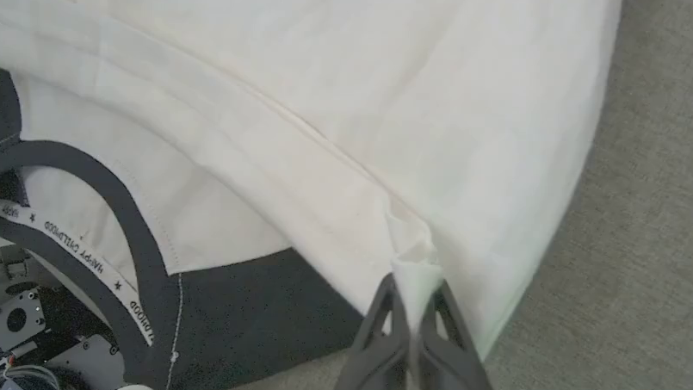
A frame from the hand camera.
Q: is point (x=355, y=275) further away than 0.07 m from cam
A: Yes
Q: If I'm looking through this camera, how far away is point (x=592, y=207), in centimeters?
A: ~14.4 cm
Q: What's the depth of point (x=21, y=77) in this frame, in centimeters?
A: ~24.3 cm
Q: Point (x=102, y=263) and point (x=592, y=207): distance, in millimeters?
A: ~210 mm
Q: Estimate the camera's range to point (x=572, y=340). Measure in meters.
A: ~0.132 m
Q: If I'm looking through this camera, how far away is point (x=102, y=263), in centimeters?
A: ~20.6 cm
